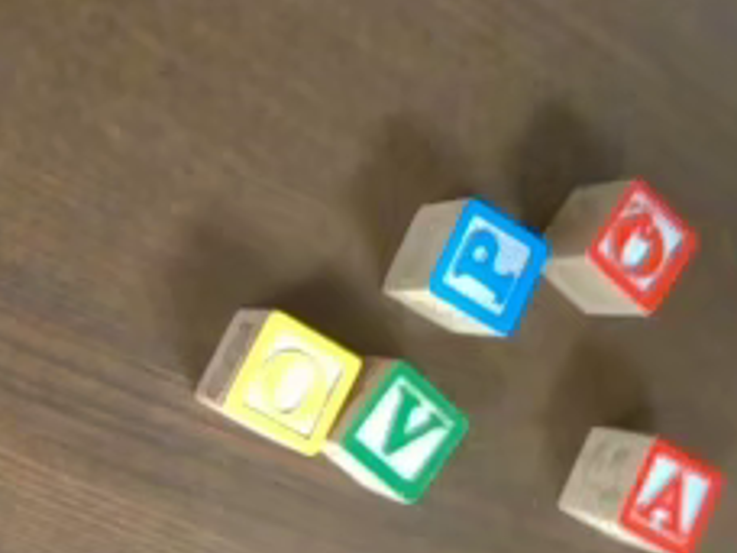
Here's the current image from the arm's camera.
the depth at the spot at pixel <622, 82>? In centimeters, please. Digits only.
36.5
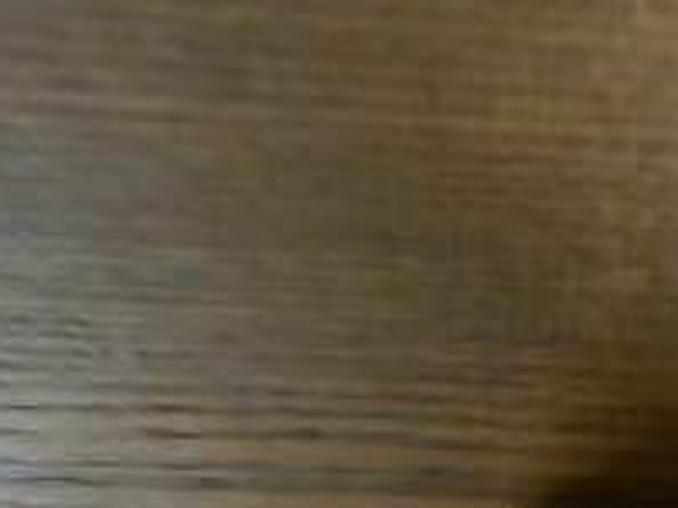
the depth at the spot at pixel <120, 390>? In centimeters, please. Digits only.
10.1
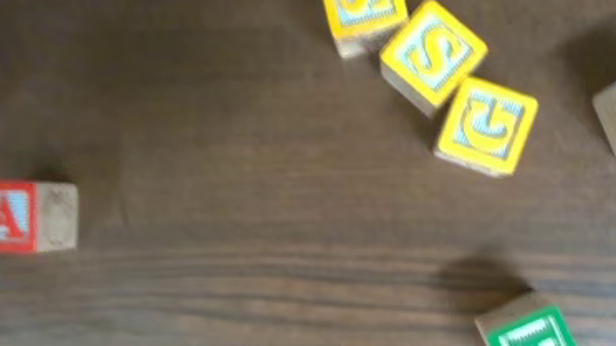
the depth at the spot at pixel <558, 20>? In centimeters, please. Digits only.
23.3
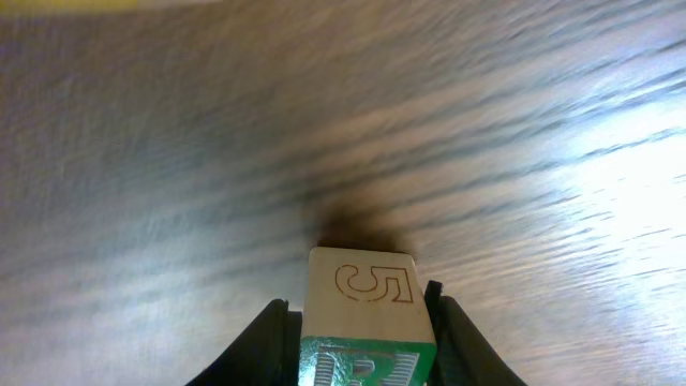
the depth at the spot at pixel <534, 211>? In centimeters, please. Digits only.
9.1
